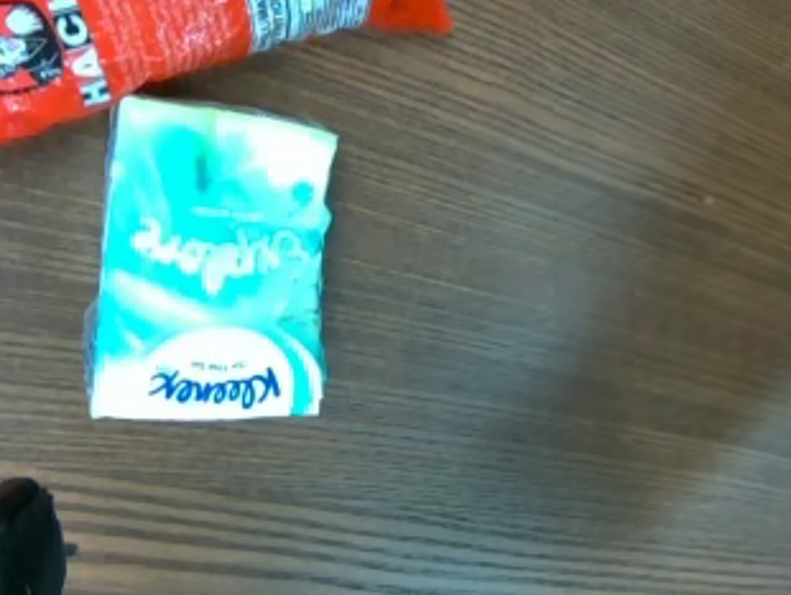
Does the packet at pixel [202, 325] have a width below 2 centimeters? (yes/no)
no

With the wrist camera held in place, toward which side should the packet be moved to centre it horizontally in the image?
right

